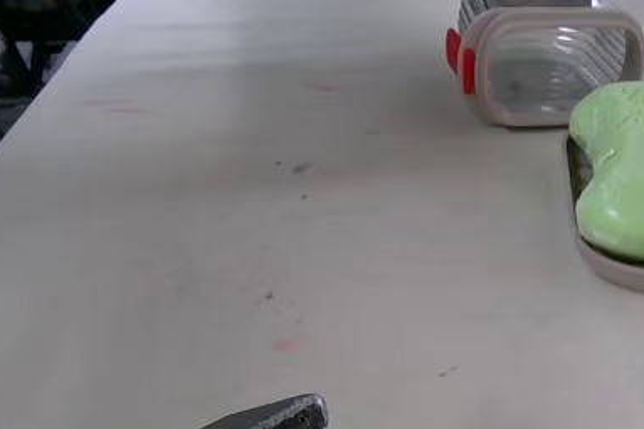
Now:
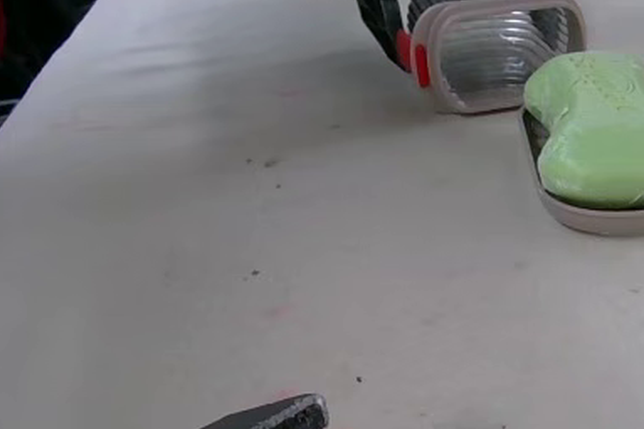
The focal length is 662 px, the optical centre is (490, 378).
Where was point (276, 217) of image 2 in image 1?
[299, 233]
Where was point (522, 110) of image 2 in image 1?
[567, 134]
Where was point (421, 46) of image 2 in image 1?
[470, 50]
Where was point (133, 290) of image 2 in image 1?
[144, 302]
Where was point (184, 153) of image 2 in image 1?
[213, 147]
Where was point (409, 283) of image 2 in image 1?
[428, 325]
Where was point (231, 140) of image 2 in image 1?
[263, 137]
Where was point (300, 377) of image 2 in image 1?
hidden
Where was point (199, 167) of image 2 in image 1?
[227, 165]
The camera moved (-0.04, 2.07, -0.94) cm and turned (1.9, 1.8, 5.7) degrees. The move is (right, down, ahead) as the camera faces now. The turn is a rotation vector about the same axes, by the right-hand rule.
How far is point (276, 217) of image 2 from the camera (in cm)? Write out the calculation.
Match in image 1: (299, 233)
Lens distortion: small
Without the rotation = (299, 233) rotated by (-1.9, -1.8, -5.7) degrees = (265, 275)
Disparity in y = 275 - 217 = 58 px
Pixels from centre = 275 - 378 = -103 px
Depth = (focal length × move down - pixels from centre × move ahead) / disparity = (662 × 2.07 - (-103) × (-0.94)) / 58 = (1370.34 - 96.82) / 58 = 1273.52 / 58 = 22.0 cm
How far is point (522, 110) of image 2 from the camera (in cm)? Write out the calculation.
Match in image 1: (567, 134)
Lens distortion: small
Without the rotation = (567, 134) rotated by (-1.9, -1.8, -5.7) degrees = (522, 154)
Disparity in y = 154 - 110 = 44 px
Pixels from centre = 154 - 378 = -224 px
Depth = (focal length × move down - pixels from centre × move ahead) / disparity = (662 × 2.07 - (-224) × (-0.94)) / 44 = (1370.34 - 210.56) / 44 = 1159.78 / 44 = 26.4 cm
